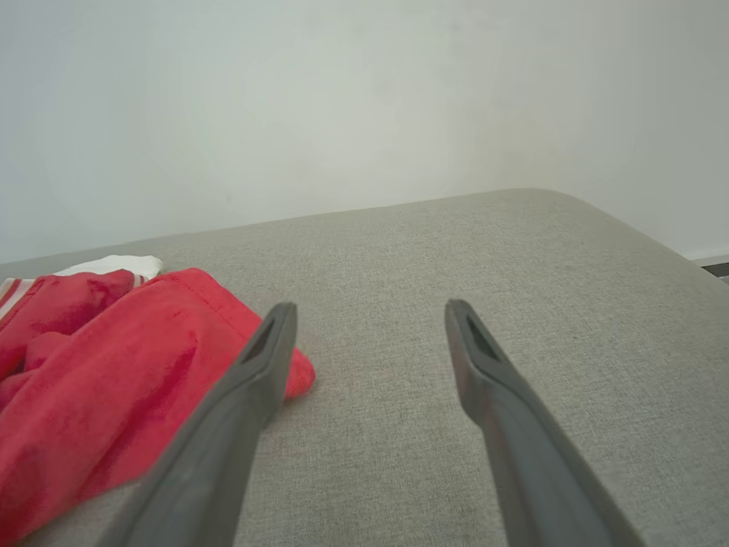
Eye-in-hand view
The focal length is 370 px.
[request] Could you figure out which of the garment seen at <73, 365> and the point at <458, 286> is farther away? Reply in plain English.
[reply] Out of the garment seen at <73, 365> and the point at <458, 286>, the one further from the camera is the point at <458, 286>.
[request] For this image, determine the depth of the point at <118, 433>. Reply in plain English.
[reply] In this image, the depth of the point at <118, 433> is roughly 178 millimeters.
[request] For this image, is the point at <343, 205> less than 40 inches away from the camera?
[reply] yep
